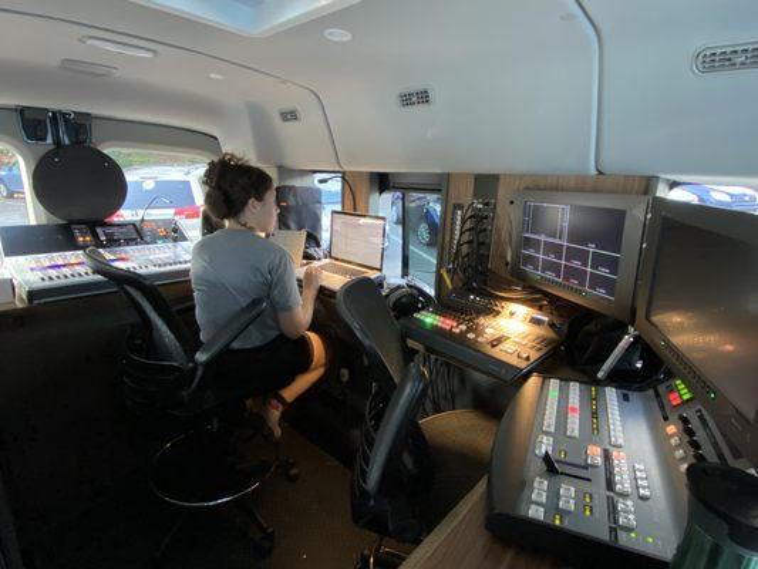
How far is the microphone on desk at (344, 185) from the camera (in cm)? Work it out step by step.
Edge pixels: (323, 175), (356, 211)
Real size: about 30.6 cm
Size in the image = sqrt((356 - 323)^2 + (211 - 175)^2) = 49 px
Focal length: about 410 px
Distance from the camera = focal length * real size / size in the image = 410 * 30.6 / 49 = 256.0 cm
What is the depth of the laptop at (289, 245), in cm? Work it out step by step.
Edge pixels: (296, 230), (297, 267)
Real size: about 24.0 cm
Size in the image = sqrt((297 - 296)^2 + (267 - 230)^2) = 37 px
Distance from the camera = focal length * real size / size in the image = 410 * 24.0 / 37 = 265.9 cm
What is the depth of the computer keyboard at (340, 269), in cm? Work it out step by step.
Edge pixels: (321, 264), (365, 275)
Real size: about 26.4 cm
Size in the image = sqrt((365 - 321)^2 + (275 - 264)^2) = 45 px
Distance from the camera = focal length * real size / size in the image = 410 * 26.4 / 45 = 240.5 cm
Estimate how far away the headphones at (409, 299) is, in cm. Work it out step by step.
Edge pixels: (393, 314), (431, 295)
Real size: about 18.2 cm
Size in the image = sqrt((431 - 393)^2 + (314 - 295)^2) = 42 px
Distance from the camera = focal length * real size / size in the image = 410 * 18.2 / 42 = 177.7 cm
